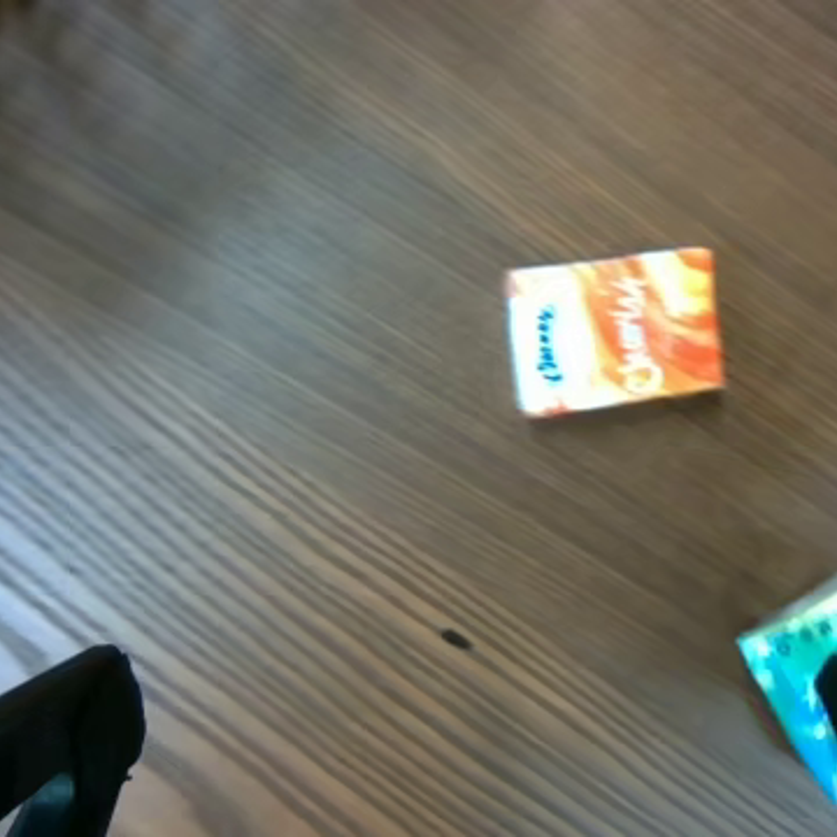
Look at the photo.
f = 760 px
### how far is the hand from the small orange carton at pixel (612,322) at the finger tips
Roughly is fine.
183mm.

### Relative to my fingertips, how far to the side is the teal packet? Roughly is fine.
116mm right.

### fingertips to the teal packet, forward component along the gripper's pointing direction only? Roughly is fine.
146mm.

